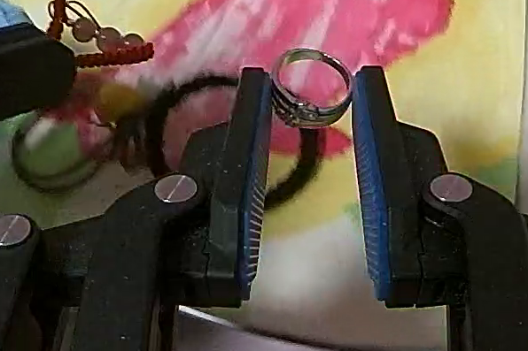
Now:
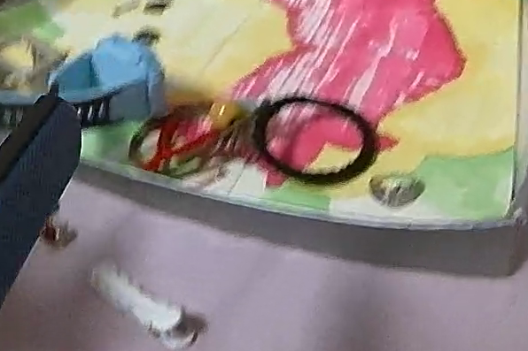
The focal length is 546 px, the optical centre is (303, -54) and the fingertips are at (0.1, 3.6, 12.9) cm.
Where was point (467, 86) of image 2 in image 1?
[455, 45]
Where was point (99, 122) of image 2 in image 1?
out of view
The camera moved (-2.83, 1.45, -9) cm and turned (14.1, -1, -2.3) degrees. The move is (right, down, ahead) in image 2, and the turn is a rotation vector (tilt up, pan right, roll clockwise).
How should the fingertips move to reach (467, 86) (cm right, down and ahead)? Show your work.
Same point in image 1: (455, 45)
Lens distortion: noticeable, but triangulation still works here
Without the rotation = (455, 45) rotated by (-14.1, 1, 2.3) degrees = (471, 201)
Shift in y = 201 - 86 = 115 px
Pixels from centre = 201 - (-54) = 255 px
Depth = (focal length * move down - pixels from centre * move ahead) / shift = (546 * 1.45 - 255 * (-9)) / 115 = (791.7 - (-2295)) / 115 = 3086.7 / 115 = 26.8 cm
Right of the camera ≈ 8.5 cm
Down from the camera ≈ 7.3 cm
From the fingertips = (right, down, depth) - fingertips = (8.5, 7.3, 26.8) - (0.1, 3.6, 12.9) = (8.4, 3.7, 13.9) cm
Would closing now pinch that exact spot? no
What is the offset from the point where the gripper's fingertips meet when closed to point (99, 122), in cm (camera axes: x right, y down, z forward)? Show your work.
Same point in image 1: out of view, so can't triangulate
Depth ≈ 23.3 cm
Right of the camera ≈ -9.5 cm
Down from the camera ≈ 8.2 cm
From the fingertips = (right, down, depth) - fingertips = (-9.5, 8.2, 23.3) - (0.1, 3.6, 12.9) = (-9.6, 4.6, 10.4) cm
Would closing now pinch that exact spot? no
